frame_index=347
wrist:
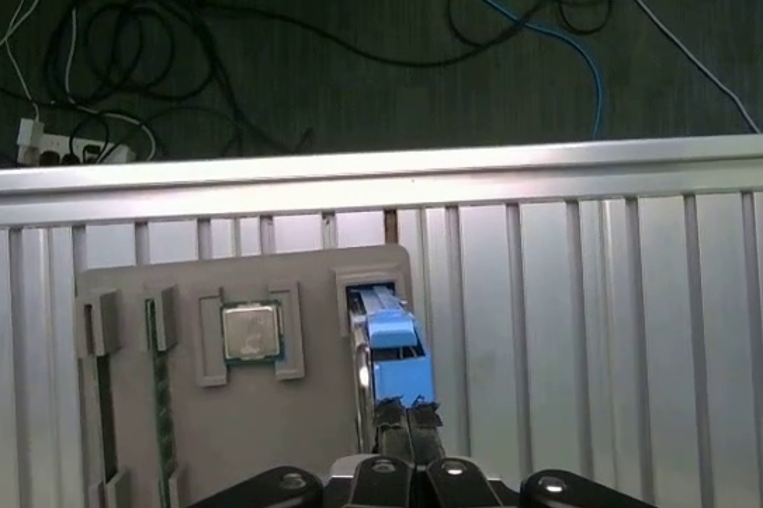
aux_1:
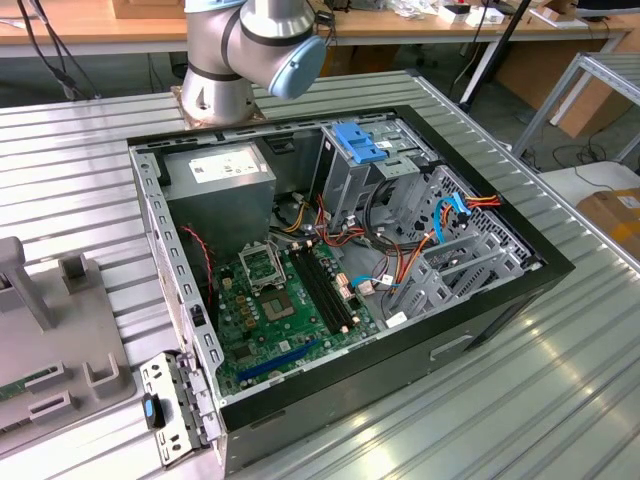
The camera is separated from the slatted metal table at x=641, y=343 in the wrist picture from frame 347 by 359 millimeters.
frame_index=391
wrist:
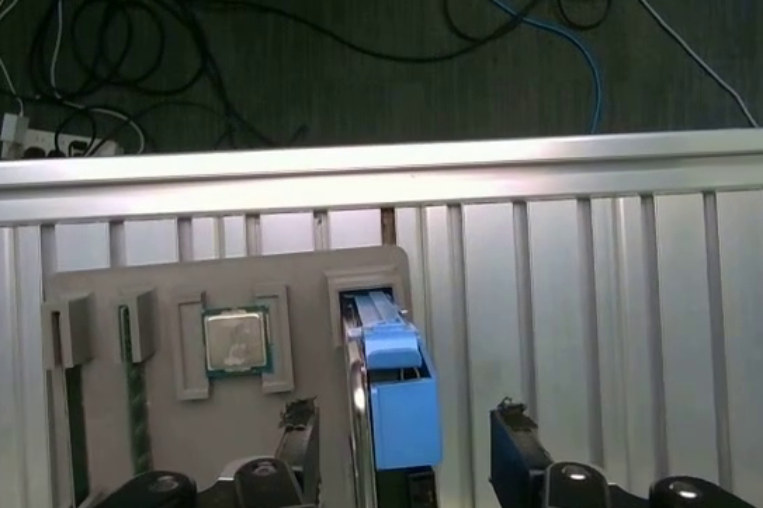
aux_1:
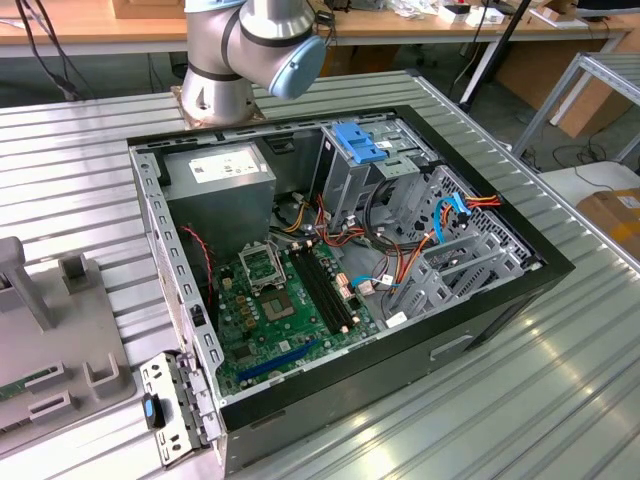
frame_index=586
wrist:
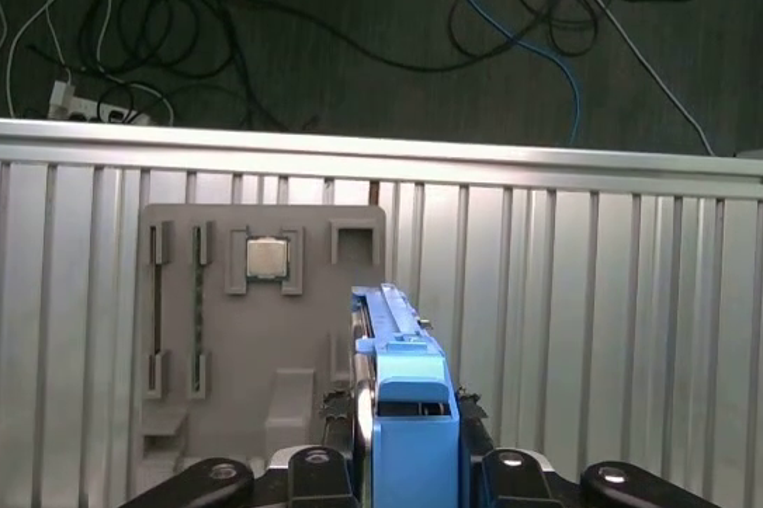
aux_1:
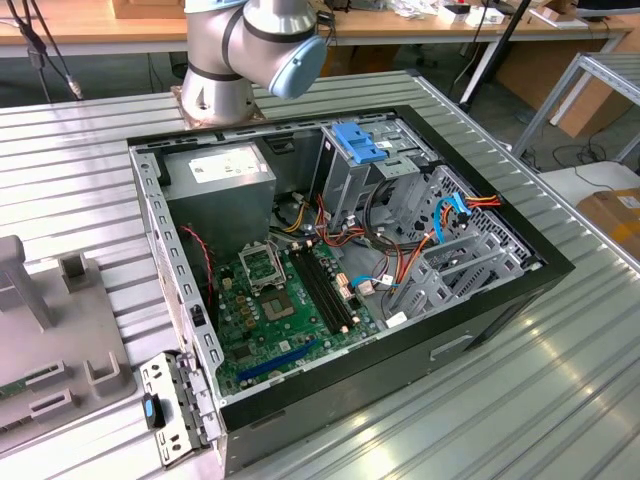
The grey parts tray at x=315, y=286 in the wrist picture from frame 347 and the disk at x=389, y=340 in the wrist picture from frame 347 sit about 155 millimeters from each other.
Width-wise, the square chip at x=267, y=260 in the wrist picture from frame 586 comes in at 35 millimeters.
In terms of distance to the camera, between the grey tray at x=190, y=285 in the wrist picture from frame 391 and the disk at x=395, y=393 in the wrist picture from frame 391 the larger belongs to the grey tray.
